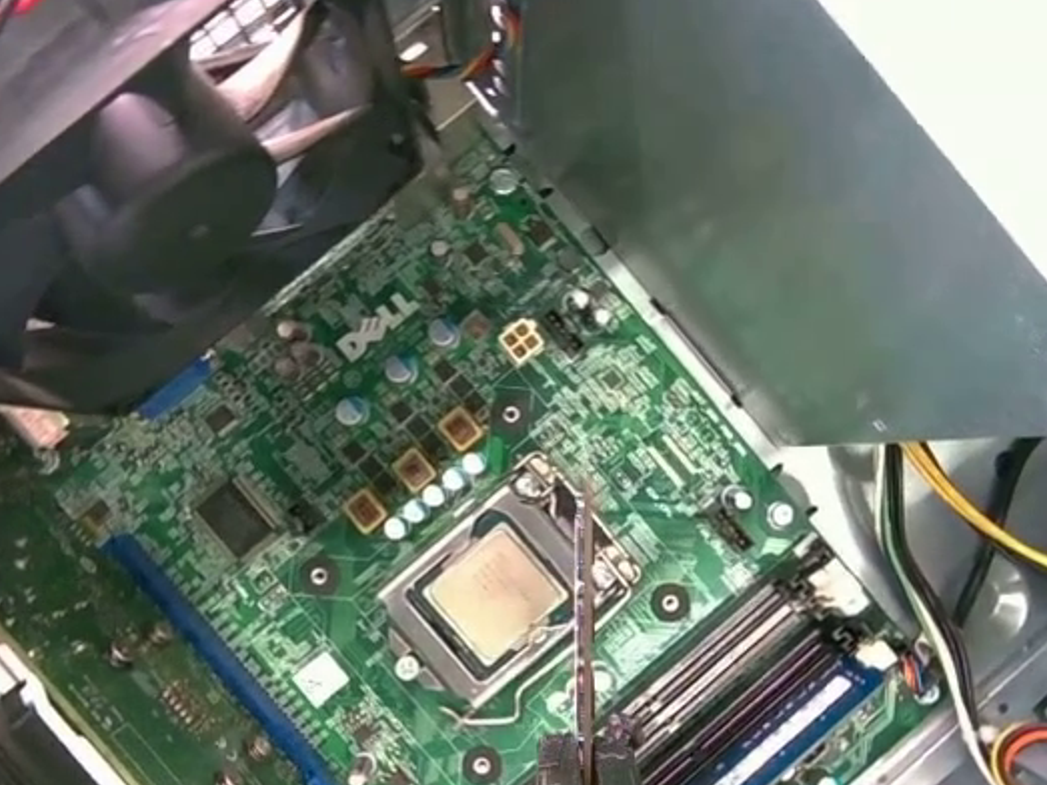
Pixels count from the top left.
Operator: The processor chip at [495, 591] is the goal: which vertical direction on screen gets the fan there?
Robot: Down.
Operator: Is the processor chip narrow enough to fit between fingers with a 0.73 inches opening? Write 1 for yes and 0 for no.
Robot: 0
Operator: Quick one: is the processor chip farther from the lens than the fan, or closer?
Robot: Farther.
Operator: Which horizontal direction in the frame leads the processor chip to the fan?
Robot: Left.
